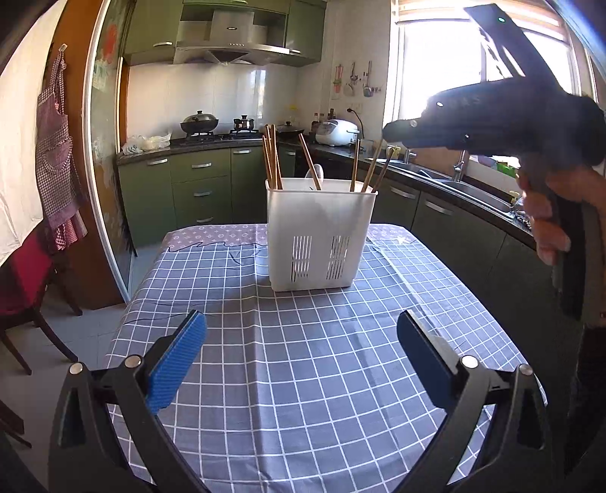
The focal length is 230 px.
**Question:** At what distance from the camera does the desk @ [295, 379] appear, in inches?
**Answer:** 8.9

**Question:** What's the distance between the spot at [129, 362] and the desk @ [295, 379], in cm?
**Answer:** 20.2

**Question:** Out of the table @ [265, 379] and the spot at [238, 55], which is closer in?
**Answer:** table @ [265, 379]

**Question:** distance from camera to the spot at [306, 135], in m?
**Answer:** 2.021

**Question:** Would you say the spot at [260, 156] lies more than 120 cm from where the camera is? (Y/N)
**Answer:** Y

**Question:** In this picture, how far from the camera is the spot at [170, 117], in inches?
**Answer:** 62.9

